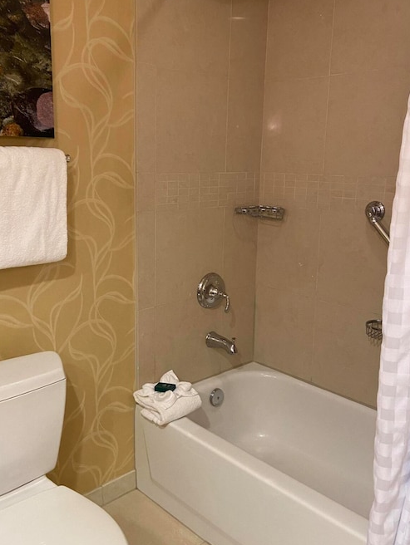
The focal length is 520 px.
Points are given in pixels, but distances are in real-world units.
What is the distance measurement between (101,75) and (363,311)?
139 cm

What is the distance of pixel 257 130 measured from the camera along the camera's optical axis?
7.92 ft

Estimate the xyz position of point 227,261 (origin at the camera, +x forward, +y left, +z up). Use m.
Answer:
(2.41, -0.10, 0.05)

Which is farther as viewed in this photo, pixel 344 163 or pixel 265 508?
pixel 344 163

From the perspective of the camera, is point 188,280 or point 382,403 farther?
point 188,280

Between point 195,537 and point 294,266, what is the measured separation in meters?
1.21

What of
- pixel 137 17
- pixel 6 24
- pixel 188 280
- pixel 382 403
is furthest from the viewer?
pixel 188 280

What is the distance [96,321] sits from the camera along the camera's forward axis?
1.98 metres

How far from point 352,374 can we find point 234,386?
1.77 ft

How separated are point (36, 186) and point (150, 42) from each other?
2.41ft

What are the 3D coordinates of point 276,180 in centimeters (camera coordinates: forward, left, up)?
(243, -33, 43)

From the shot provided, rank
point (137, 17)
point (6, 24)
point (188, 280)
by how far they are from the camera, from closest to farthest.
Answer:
point (6, 24)
point (137, 17)
point (188, 280)

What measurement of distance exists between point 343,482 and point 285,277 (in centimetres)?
92

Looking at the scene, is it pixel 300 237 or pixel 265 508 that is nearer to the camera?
pixel 265 508

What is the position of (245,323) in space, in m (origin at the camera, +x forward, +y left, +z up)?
(2.59, -0.20, -0.25)

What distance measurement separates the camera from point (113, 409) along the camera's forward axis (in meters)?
2.11

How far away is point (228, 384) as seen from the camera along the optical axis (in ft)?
7.99

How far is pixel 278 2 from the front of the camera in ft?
7.51

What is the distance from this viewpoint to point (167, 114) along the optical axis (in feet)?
6.63

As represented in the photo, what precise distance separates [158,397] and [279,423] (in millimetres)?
734

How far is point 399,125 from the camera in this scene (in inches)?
78.1

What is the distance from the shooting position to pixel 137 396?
6.97ft

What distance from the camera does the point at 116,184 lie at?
1.92 m
